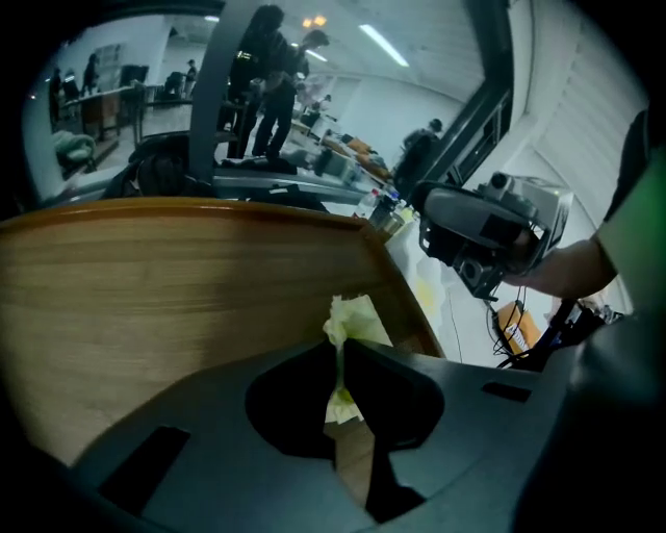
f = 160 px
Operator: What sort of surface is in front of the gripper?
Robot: It is a smooth brown wooden tabletop.
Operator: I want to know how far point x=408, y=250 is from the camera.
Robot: About 741 mm
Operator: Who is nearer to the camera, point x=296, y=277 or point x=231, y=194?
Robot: Point x=296, y=277
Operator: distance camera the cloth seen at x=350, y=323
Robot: About 107 mm
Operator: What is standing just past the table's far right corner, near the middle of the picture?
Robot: A few bottles
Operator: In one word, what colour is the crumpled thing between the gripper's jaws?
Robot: Yellow
